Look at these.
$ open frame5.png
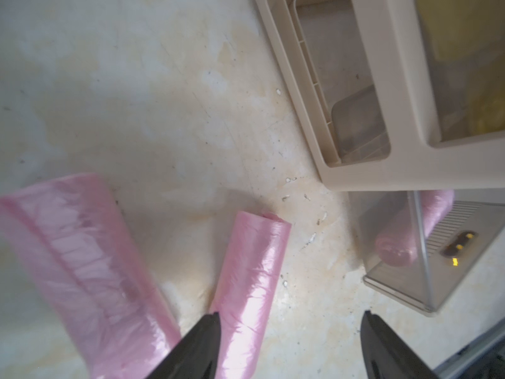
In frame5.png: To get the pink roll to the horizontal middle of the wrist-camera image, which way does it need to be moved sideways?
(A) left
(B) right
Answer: B
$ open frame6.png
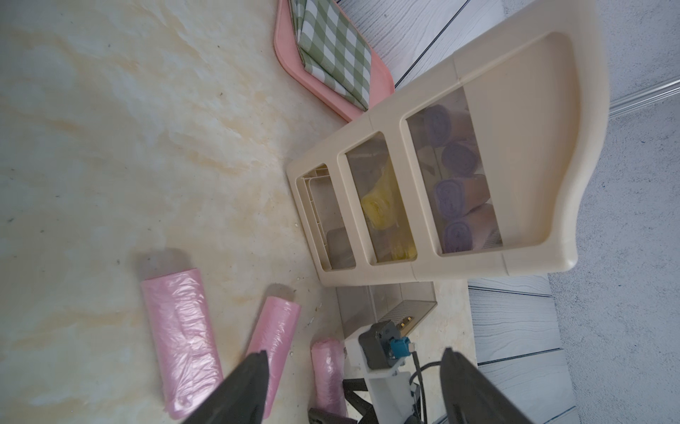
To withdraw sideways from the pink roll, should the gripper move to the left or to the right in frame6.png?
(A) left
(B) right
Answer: B
